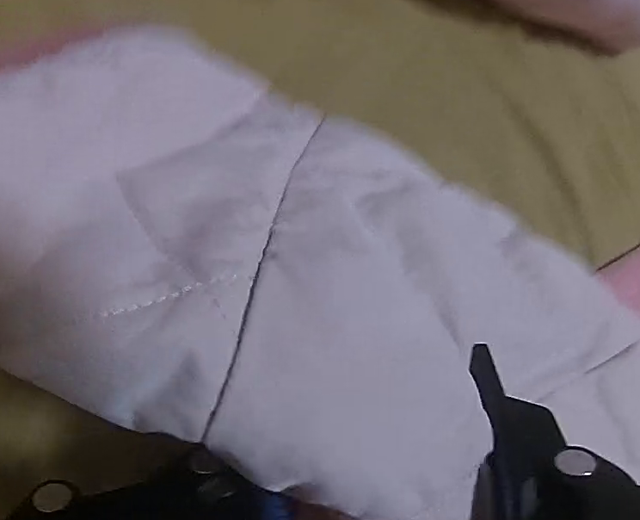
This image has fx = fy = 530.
How far off is the surface at 193,485 from the surface at 475,164?
[a] 10.6 cm [b] 22.3 cm [c] 99.6 cm [d] 47.1 cm
[b]

Range to the surface at 229,369?
[a] 9.3 cm [b] 13.9 cm
[a]

I want to know how far the surface at 193,485 is from the camera.
[a] 7.9 cm [b] 16.7 cm
[a]

How far does the camera sit from the surface at 605,380?
[a] 17.3 cm [b] 33.0 cm
[a]

How far is the surface at 255,42 from where the picture was taken?
[a] 23.4 cm [b] 44.4 cm
[a]

camera to the surface at 475,164 longer than camera to the surface at 591,17?
[a] No [b] Yes
[a]

